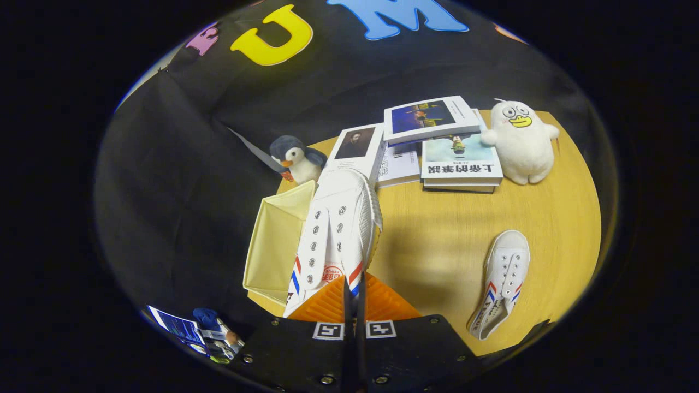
The distance of the open cream storage box located at (272,246) from the spot at (431,228) is about 0.382 metres.
From the lens, the open cream storage box located at (272,246) is about 0.409 metres away.
Along the camera's viewing axis, the penguin plush located at (295,158) is 0.477 metres out.
The estimated depth of the wooden table located at (437,240) from the camera is 0.341 metres.
The vector from the spot at (303,172) to the penguin plush located at (295,158) has a length of 0.068 metres.
Between the spot at (271,321) and the spot at (491,130), the object deeper in the scene is the spot at (491,130).
The depth of the spot at (361,131) minus the depth of the spot at (431,228) comes out to 0.168 metres.
The spot at (409,232) is at a depth of 0.383 metres.
